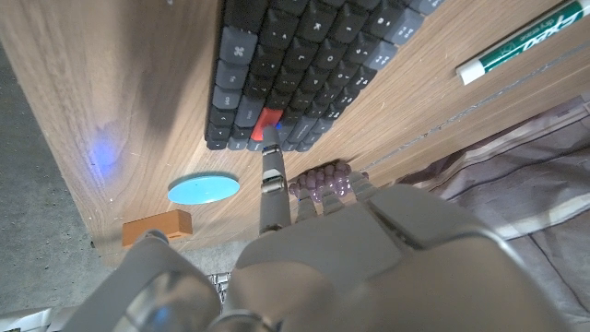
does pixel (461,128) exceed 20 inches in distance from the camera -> no
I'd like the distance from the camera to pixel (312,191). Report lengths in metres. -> 0.353
